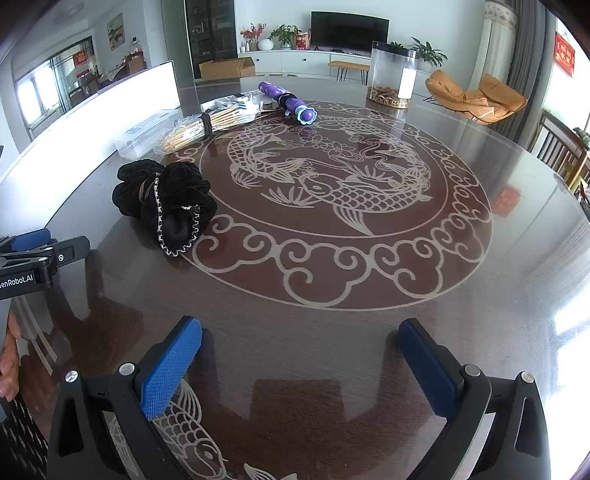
Comparing the surface at (311, 126) with the surface at (318, 385), the nearer to the camera is the surface at (318, 385).
The picture puts the surface at (475, 349) at a depth of 3.9 inches.
From the viewpoint of this photo, the surface at (162, 310) is 4.7 inches away.
Looking at the surface at (401, 157) and the surface at (264, 56), what sits nearer the lens is the surface at (401, 157).
The distance from the camera to the surface at (377, 303) comes out to 4.8 inches.
The straight-line distance between the surface at (264, 56) and the surface at (311, 126) is 117.6 inches.
